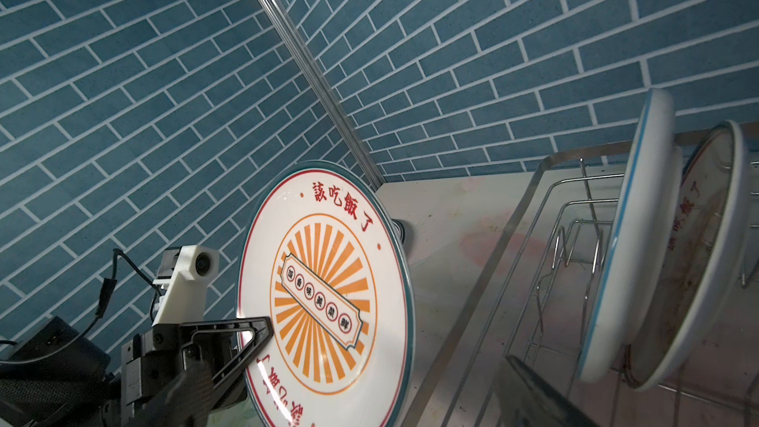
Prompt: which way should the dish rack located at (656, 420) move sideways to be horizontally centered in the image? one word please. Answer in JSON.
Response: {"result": "left"}

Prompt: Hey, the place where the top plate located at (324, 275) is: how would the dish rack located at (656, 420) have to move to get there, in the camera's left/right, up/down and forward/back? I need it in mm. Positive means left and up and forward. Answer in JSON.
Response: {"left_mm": 254, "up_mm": 108, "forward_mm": -20}

